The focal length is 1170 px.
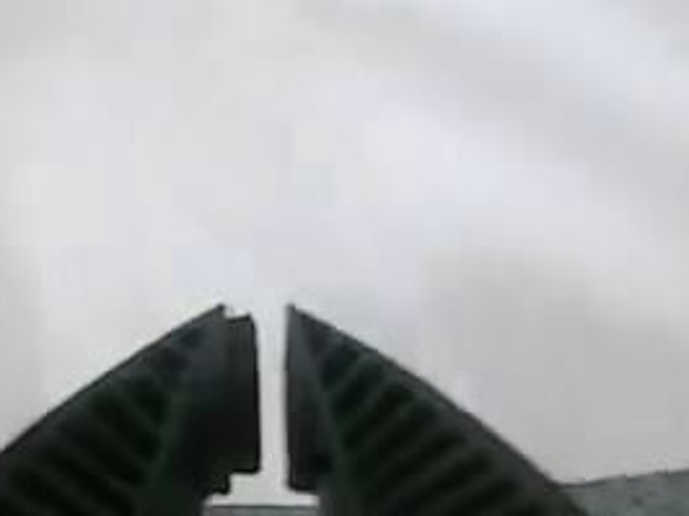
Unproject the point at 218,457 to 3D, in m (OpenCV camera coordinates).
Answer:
(-0.013, 0.021, 0.125)

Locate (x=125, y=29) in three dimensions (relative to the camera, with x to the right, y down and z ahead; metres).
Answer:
(-0.033, -0.035, 0.177)

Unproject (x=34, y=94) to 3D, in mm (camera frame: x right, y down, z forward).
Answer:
(-48, -25, 181)

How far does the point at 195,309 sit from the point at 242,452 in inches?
2.85

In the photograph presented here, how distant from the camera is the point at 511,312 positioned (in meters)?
0.206

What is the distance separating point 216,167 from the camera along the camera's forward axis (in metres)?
0.189

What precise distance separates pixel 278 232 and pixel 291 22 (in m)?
0.036

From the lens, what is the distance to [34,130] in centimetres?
18.4

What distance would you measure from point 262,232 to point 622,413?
0.075m

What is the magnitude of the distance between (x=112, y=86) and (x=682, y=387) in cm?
11.5

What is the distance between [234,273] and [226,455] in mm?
73

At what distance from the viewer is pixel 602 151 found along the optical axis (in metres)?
0.194

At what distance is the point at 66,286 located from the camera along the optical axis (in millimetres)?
197

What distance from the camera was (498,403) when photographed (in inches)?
8.43

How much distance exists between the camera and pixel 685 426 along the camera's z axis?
220 mm

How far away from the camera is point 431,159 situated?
192mm

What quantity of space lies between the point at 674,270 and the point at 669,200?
0.013 m

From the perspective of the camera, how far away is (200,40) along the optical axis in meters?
0.179

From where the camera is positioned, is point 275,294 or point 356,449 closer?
point 356,449

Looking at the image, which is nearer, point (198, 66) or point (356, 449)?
point (356, 449)
